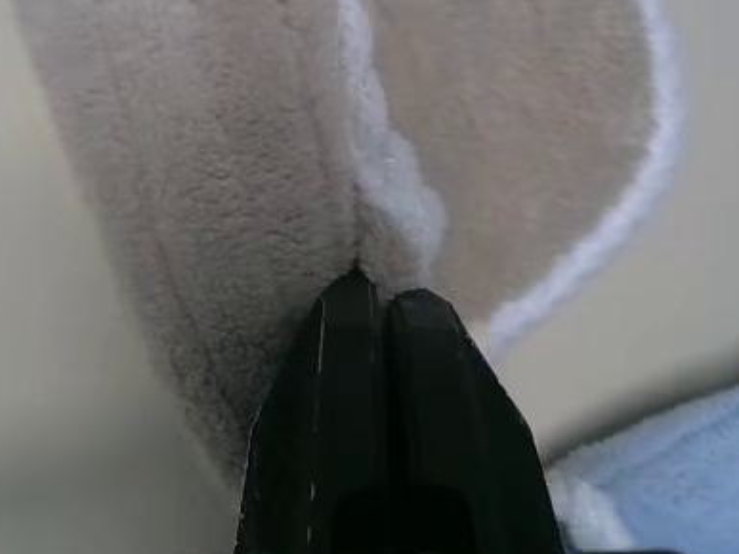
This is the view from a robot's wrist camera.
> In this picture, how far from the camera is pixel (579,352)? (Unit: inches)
7.5 inches.
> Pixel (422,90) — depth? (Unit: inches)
5.8 inches.
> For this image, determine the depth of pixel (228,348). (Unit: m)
0.134 metres.
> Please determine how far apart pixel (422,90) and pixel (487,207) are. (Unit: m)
0.027 metres.
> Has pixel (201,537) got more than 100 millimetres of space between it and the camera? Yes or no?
Yes.
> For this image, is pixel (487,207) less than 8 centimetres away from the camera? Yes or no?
No.
